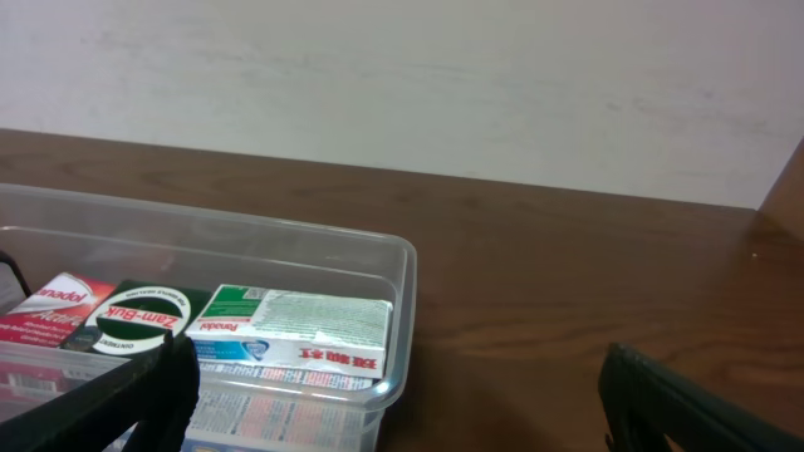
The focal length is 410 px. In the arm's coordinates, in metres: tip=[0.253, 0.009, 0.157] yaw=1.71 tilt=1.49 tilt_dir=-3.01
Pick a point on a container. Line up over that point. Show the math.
Container: at (109, 239)
Spot straight below the gripper: below the image
Offset right in the image ≈ -0.208 m
Offset up in the image ≈ 0.186 m
Image right, in the arm's axes = (cos(yaw), sin(yaw)) = (cos(1.71), sin(1.71)) = (-0.139, 0.990)
Image up, in the arm's axes = (-sin(yaw), cos(yaw)) = (-0.990, -0.139)
Move = offset right × image right + offset up × image up = -0.208 × (-0.139, 0.990) + 0.186 × (-0.990, -0.139) = (-0.155, -0.232) m
Goal = tip + move = (0.253, 0.009) + (-0.155, -0.232) = (0.098, -0.223) m
Length of the move = √((-0.155)² + (-0.232)²) = 0.279 m
Lined up before the move (within 0.02 m)? 0.279 ≥ 0.02, so no
